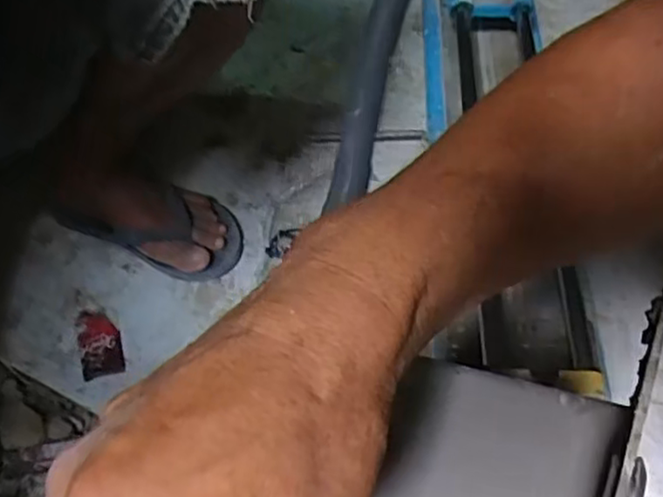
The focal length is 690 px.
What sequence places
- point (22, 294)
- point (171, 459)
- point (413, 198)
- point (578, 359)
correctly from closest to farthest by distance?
1. point (171, 459)
2. point (413, 198)
3. point (578, 359)
4. point (22, 294)

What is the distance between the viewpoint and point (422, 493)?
283 mm

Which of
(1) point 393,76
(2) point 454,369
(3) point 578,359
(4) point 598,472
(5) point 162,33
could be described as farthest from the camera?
(1) point 393,76

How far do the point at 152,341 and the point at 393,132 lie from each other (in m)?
0.402

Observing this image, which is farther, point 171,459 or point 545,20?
point 545,20

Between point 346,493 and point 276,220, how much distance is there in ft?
2.145

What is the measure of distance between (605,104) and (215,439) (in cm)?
18.8

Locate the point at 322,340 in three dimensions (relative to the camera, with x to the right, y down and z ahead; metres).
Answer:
(-0.003, 0.026, 0.196)

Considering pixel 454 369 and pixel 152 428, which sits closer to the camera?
pixel 152 428

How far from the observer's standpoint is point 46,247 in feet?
2.766

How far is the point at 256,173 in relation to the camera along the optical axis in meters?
0.888

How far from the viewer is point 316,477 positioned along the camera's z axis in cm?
17.9

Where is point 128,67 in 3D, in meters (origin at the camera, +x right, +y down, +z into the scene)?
(-0.157, -0.140, 0.539)

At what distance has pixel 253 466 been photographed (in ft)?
0.562

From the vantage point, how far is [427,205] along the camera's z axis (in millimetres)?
223

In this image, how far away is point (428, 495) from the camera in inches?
11.09

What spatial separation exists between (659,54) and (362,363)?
173 millimetres

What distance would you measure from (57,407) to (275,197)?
0.334 m

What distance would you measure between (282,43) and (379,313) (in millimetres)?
878

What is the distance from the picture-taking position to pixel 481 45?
3.272 ft

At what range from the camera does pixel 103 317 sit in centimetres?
75.8

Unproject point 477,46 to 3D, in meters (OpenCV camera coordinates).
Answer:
(0.213, -0.294, 1.002)

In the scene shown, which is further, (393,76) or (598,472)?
(393,76)
